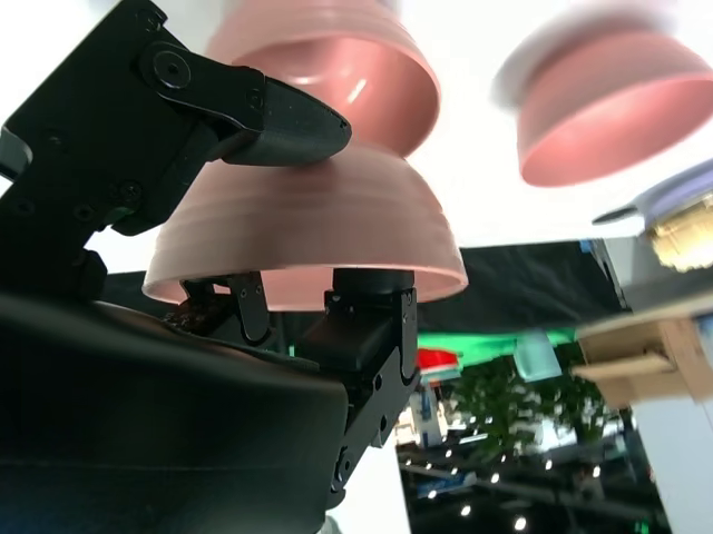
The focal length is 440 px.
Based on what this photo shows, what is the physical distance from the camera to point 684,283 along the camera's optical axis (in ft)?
4.562

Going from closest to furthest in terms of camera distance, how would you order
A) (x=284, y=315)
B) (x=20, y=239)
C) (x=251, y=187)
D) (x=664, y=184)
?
(x=20, y=239)
(x=251, y=187)
(x=664, y=184)
(x=284, y=315)

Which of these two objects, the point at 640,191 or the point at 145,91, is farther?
the point at 640,191

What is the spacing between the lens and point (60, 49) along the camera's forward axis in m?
0.208

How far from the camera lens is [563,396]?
3310 millimetres

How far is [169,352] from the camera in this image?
0.065 m

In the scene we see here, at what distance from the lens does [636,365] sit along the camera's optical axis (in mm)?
1532

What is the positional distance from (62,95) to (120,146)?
12 mm

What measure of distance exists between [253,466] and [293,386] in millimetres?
14

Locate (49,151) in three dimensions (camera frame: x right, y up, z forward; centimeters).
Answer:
(-5.0, 1.9, 7.1)

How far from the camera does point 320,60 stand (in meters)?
0.228

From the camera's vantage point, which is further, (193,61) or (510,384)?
(510,384)

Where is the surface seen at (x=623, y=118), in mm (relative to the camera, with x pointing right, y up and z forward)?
(180, 103, 296)

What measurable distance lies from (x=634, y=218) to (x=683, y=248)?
0.085 m

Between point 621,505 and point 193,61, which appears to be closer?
point 193,61

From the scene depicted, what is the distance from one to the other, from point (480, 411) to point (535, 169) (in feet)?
11.250

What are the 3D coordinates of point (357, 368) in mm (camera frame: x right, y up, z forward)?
(-1, -27, 119)

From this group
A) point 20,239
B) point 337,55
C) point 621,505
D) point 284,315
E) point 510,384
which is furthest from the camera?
point 621,505

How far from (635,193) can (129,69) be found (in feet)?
1.920

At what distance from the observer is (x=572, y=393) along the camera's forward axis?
10.784 ft

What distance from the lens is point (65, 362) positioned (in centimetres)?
5.5

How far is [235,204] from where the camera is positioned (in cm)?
12.4

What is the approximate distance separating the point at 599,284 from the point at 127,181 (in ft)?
3.133
